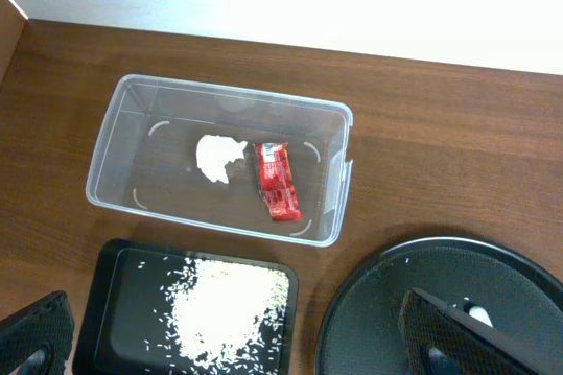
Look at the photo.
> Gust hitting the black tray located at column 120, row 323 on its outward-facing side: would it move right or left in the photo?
Right
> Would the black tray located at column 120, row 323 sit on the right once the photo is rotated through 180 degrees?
Yes
